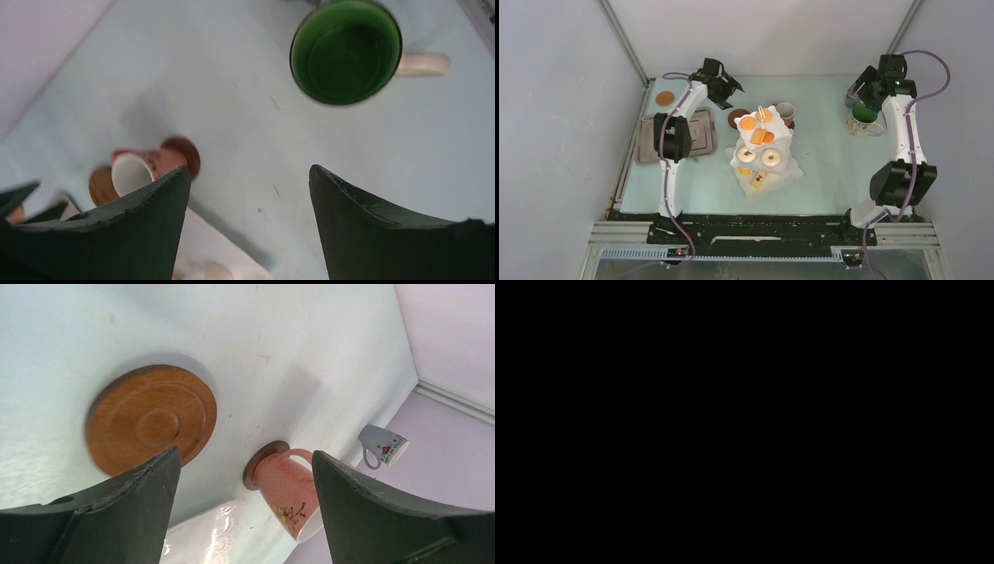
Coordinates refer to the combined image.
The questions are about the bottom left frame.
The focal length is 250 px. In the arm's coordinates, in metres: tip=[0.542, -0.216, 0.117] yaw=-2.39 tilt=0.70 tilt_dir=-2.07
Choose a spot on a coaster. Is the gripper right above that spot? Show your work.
Coaster: at (250, 474)
Going straight down, the gripper lands at: (175, 391)
Error right in the picture ≈ 0.083 m
Error up in the picture ≈ -0.169 m
Picture right, in the arm's axes = (cos(yaw), sin(yaw)) = (cos(-2.39), sin(-2.39)) = (-0.731, -0.683)
Picture up, in the arm's axes = (-sin(yaw), cos(yaw)) = (0.683, -0.731)
Move = error right * picture right + error up * picture up = 0.083 * (-0.731, -0.683) + (-0.169) * (0.683, -0.731) = (-0.176, 0.067) m
New position = tip + move = (0.542, -0.216) + (-0.176, 0.067) = (0.366, -0.149) m
Distance to move = sqrt((-0.176)^2 + 0.067^2) = 0.188 m
Lined up (within 0.02 m)? 0.188 >= 0.02, so no
